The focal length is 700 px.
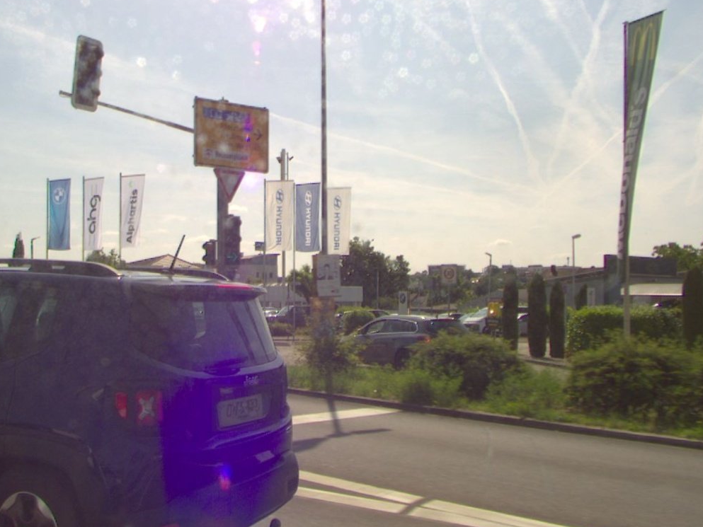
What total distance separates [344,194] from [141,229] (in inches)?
450

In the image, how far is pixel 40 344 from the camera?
3864 mm

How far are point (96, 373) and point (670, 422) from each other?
8.07 meters

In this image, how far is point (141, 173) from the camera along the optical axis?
3407 cm

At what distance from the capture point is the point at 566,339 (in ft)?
87.6

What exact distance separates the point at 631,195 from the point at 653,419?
11.3 meters

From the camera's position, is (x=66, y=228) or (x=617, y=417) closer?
(x=617, y=417)

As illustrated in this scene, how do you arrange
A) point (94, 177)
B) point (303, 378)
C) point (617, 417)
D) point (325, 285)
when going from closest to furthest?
point (303, 378)
point (617, 417)
point (325, 285)
point (94, 177)

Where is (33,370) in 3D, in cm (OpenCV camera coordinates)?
(-153, 49, 314)

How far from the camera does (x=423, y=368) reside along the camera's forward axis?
38.4ft

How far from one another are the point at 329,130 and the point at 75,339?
12.3 metres

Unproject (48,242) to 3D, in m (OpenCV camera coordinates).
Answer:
(-15.95, -1.10, 34.69)

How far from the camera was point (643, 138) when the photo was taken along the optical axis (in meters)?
19.5

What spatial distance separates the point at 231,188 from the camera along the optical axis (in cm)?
1599

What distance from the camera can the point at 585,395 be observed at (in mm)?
9856

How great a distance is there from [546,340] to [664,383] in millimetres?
16060

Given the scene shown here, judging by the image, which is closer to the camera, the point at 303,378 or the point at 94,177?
the point at 303,378

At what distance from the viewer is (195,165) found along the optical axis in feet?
50.6

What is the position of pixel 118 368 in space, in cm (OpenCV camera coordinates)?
(-103, 45, 294)

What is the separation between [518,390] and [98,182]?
28.8 m

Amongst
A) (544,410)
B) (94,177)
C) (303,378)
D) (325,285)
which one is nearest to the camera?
(303,378)

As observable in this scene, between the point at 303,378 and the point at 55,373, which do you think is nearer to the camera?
the point at 55,373

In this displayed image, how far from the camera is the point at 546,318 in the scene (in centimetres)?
2536
